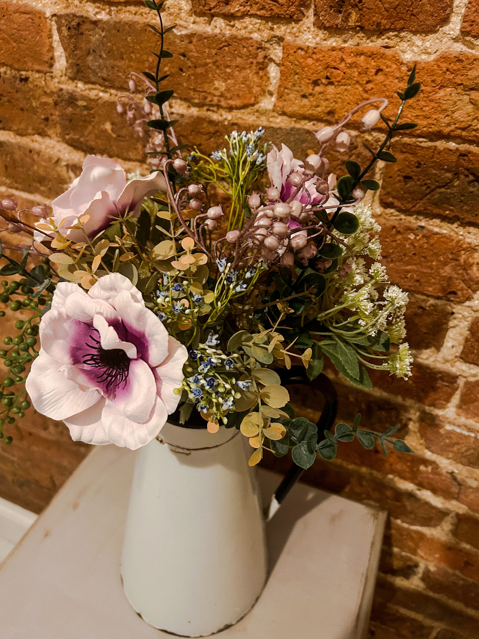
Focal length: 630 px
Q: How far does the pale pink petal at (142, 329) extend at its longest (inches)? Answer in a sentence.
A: The overall length of the pale pink petal at (142, 329) works out to 2.6 inches.
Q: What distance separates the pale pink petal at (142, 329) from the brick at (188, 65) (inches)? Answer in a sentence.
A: From the pale pink petal at (142, 329) to the brick at (188, 65) it is 11.6 inches.
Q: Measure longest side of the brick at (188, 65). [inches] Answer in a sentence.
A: The longest visible dimension of the brick at (188, 65) is 7.7 inches.
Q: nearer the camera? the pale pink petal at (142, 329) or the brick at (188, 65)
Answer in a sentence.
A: Looking at the pale pink petal at (142, 329) and the brick at (188, 65), what sits nearer the lens is the pale pink petal.
